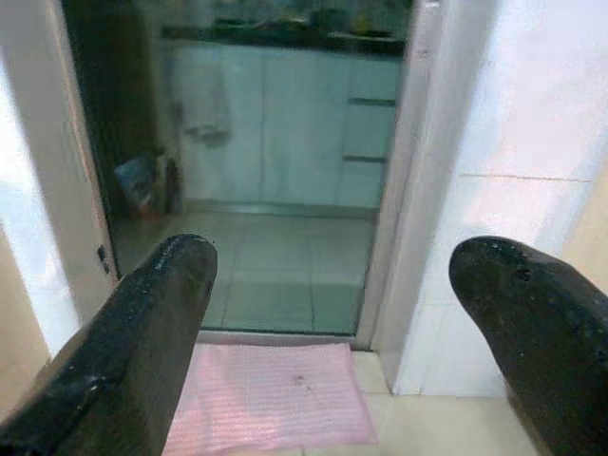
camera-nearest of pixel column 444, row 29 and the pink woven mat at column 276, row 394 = pixel column 444, row 29
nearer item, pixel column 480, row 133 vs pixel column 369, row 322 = pixel column 480, row 133
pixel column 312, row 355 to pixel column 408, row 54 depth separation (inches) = 9.6
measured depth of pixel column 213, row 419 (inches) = 32.4
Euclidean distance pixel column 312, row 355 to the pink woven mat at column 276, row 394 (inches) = 5.6
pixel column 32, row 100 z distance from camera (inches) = 24.0
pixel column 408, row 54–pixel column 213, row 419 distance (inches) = 33.5
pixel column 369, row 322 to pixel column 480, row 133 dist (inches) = 21.3
